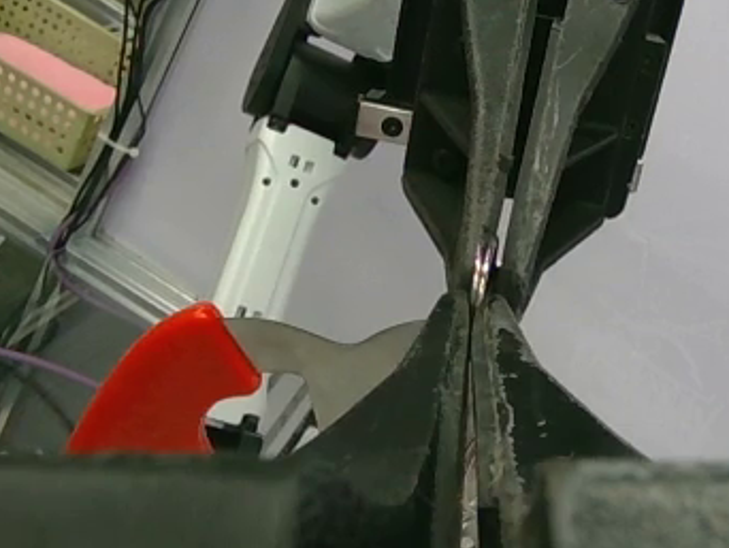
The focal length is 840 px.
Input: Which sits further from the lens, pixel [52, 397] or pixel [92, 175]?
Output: pixel [92, 175]
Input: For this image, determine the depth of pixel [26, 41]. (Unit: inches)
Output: 44.7
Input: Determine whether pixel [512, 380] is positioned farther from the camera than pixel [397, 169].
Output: nope
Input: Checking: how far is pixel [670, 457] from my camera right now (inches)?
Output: 31.6
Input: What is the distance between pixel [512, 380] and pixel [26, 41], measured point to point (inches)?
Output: 46.3
